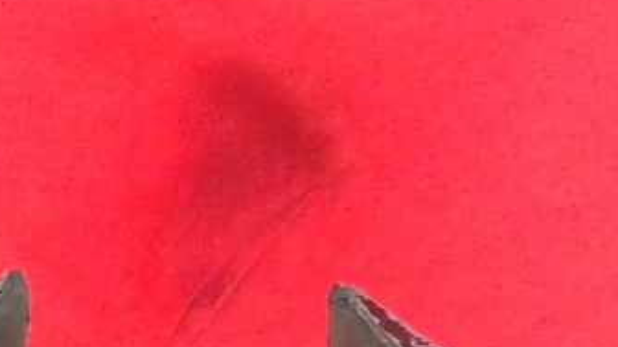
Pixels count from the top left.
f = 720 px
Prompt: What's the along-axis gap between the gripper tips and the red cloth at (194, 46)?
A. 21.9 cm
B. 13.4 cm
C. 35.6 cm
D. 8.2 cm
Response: B

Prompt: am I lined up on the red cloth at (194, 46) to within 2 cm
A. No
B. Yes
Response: A

